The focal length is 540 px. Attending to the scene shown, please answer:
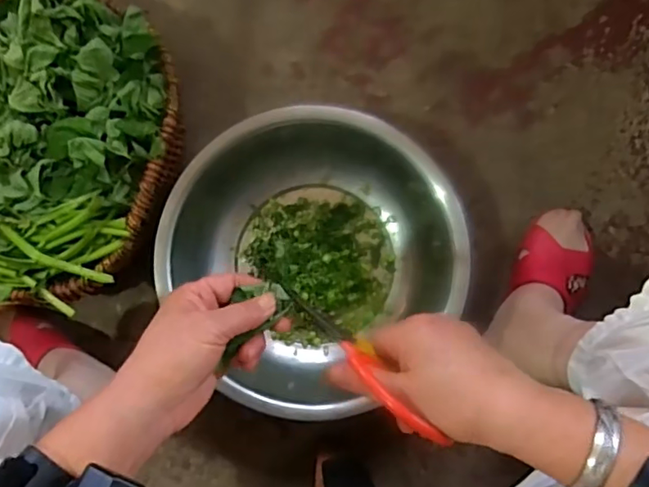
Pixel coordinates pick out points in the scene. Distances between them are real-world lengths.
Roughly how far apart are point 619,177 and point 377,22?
1.268 feet

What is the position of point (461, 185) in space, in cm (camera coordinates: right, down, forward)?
(18.4, -7.8, 73.6)

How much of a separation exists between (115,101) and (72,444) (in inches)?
17.29

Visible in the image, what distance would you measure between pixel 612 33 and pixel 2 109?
0.78 meters

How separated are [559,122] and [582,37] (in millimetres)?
123

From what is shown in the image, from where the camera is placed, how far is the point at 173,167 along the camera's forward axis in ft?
2.19

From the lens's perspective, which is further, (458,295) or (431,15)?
(431,15)

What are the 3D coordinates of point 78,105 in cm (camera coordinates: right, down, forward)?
(-28.1, -15.7, 61.4)

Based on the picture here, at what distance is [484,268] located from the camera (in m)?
0.72

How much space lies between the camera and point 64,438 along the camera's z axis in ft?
1.00

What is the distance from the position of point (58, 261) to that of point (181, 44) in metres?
0.35

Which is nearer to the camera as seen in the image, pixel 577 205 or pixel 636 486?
pixel 636 486

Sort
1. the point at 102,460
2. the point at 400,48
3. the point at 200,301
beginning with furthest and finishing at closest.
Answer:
the point at 400,48, the point at 200,301, the point at 102,460

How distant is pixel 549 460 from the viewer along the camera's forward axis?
298 millimetres

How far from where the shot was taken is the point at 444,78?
748 mm

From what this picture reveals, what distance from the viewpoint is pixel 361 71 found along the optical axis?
75.9 cm

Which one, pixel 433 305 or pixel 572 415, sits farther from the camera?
pixel 433 305

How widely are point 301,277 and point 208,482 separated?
0.961ft

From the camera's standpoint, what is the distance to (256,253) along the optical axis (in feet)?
2.39

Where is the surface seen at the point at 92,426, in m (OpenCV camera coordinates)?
(-0.133, 0.105, 0.310)

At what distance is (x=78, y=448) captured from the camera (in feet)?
0.99

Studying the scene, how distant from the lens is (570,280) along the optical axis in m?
0.66

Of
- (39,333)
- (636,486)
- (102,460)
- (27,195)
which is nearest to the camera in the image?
(636,486)
